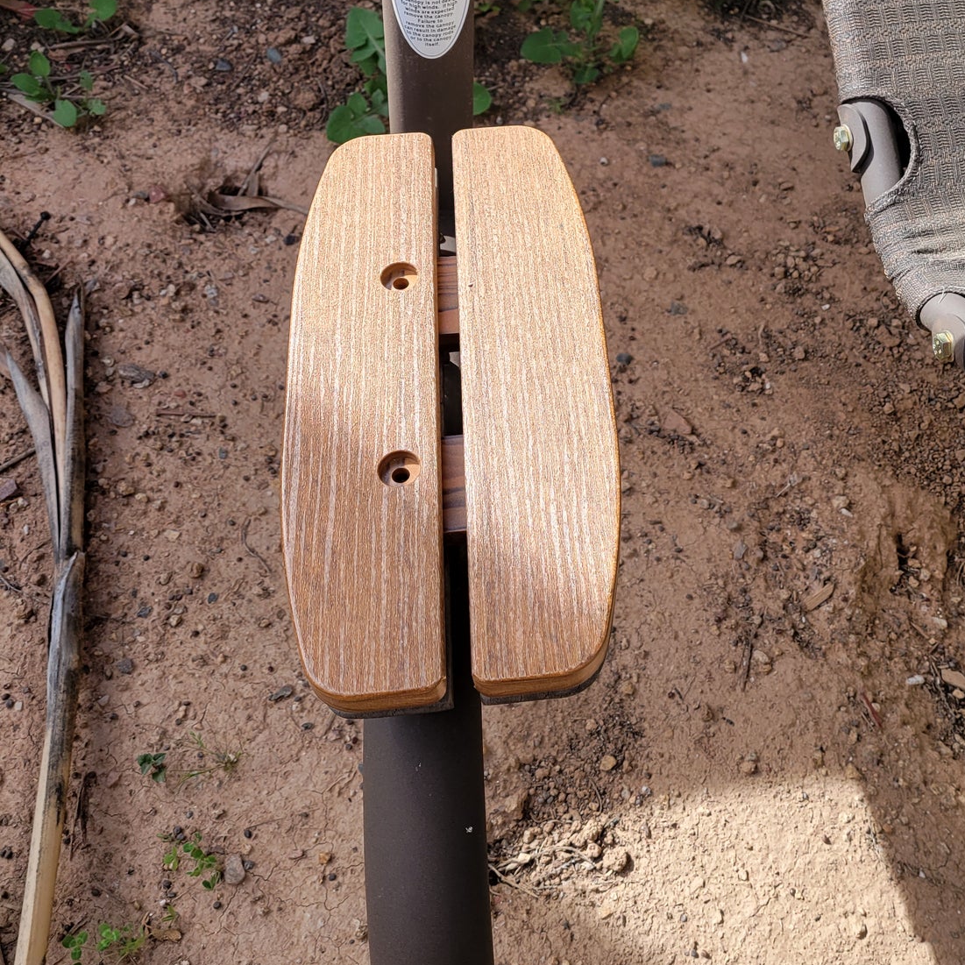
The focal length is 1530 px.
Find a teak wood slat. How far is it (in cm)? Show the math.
Location: (364, 434)
Edges: (364, 713), (368, 140)
Size in pixels = √((368 - 364)² + (713 - 140)²) = 573 px
True size ≈ 31.9 cm
Distance from the camera = focal length × true size / size in pixels = 1530 × 31.9 / 573 = 85.2 cm
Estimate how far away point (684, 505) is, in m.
1.424
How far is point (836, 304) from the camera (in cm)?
159.3
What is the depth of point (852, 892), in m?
1.215
